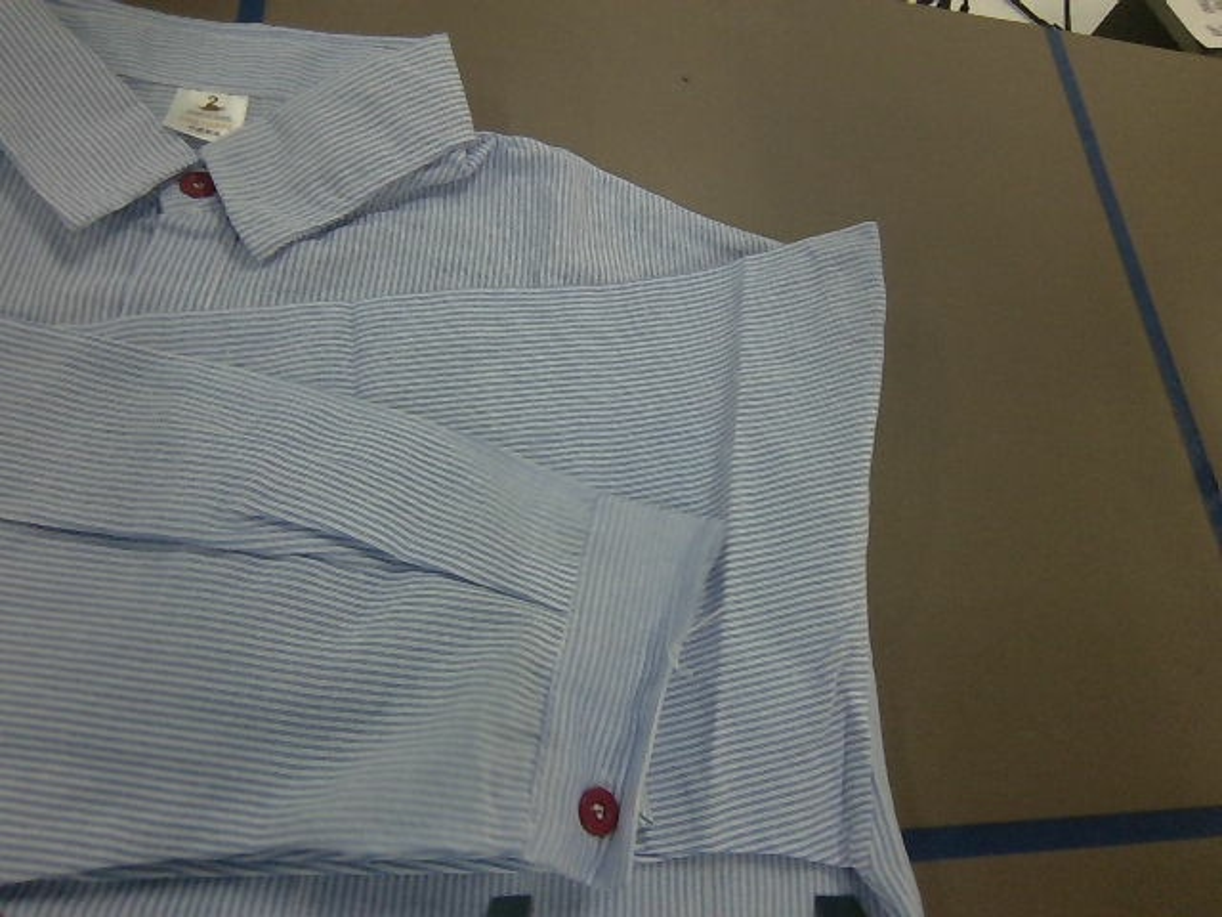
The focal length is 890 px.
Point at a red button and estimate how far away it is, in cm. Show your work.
Position in the image: (598, 810)
Edges: (598, 786), (598, 837)
Span in pixels = 837 − 786 = 51 px
Actual span ≈ 1.3 cm
Distance from the camera = focal length × actual span / span in pixels = 890 × 1.3 / 51 = 22.7 cm
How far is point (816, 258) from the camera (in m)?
0.333
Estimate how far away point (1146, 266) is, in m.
0.421
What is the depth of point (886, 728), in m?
0.296
